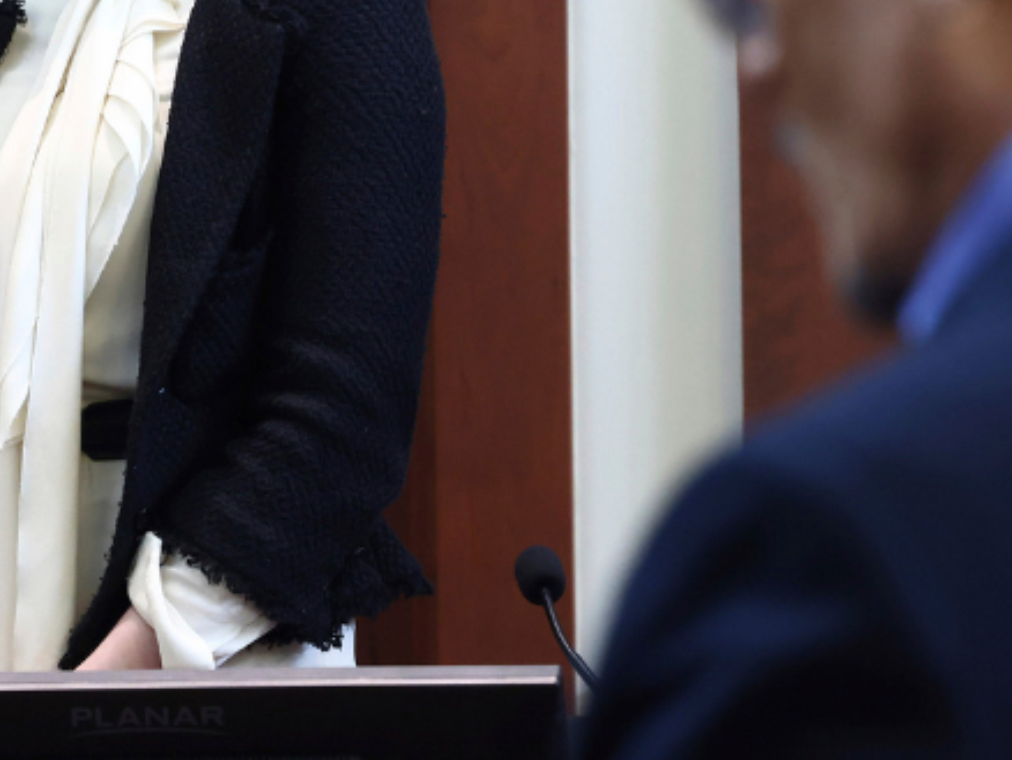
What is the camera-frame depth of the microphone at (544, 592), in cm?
675.4
